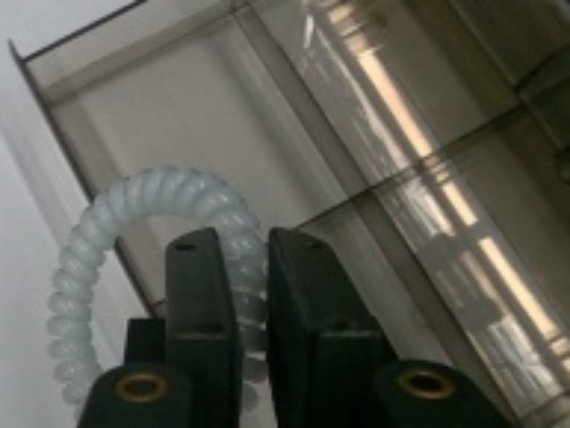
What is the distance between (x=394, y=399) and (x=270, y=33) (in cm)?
15.3

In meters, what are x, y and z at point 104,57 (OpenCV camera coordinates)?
(-0.056, -0.048, 0.192)

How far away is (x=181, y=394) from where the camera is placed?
0.224ft

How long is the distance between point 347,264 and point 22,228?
9.3 cm

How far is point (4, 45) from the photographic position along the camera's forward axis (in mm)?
189

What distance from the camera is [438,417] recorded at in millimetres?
67

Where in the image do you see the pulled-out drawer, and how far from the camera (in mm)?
[388, 237], 190 mm

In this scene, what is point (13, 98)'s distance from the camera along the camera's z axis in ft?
0.607

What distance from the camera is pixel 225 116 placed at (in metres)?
0.193

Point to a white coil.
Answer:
(116,249)

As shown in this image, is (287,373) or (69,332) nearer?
(287,373)

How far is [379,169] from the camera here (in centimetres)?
19.5

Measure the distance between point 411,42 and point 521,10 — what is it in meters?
0.057

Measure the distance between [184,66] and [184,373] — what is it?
0.140m

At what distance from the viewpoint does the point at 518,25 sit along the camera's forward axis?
155 mm

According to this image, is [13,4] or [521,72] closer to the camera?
[521,72]

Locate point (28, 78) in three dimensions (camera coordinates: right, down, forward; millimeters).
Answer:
(-77, -41, 184)

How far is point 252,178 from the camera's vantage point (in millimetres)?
189

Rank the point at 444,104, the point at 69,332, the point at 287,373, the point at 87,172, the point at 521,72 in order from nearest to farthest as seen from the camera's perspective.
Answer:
the point at 287,373, the point at 69,332, the point at 521,72, the point at 87,172, the point at 444,104
